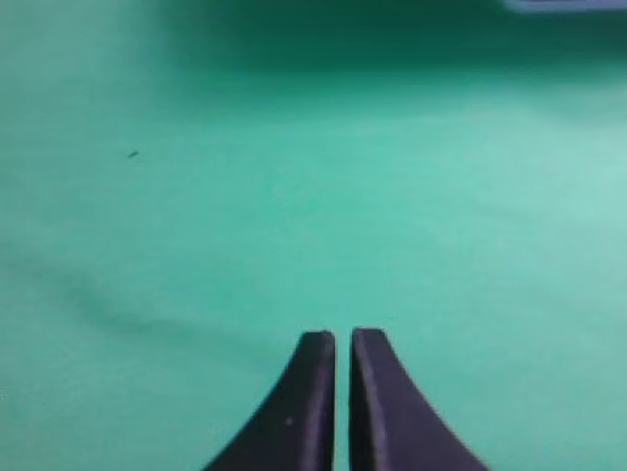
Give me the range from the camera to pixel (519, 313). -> The depth is 292 mm.
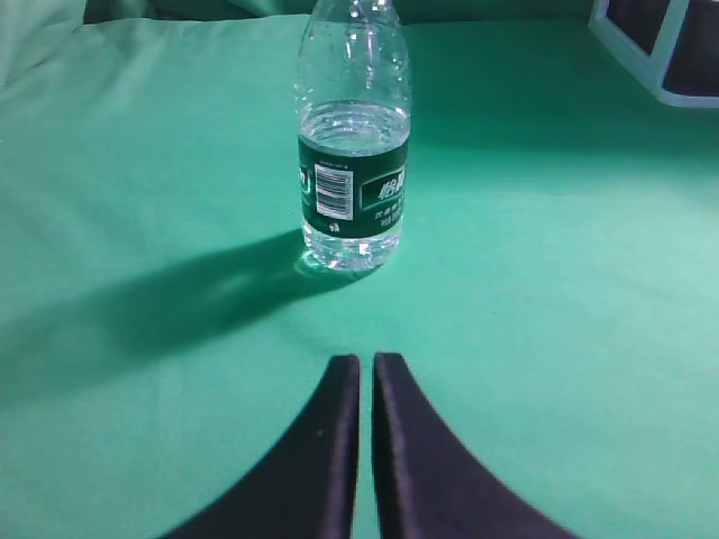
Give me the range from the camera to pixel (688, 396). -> The depth is 265 mm.
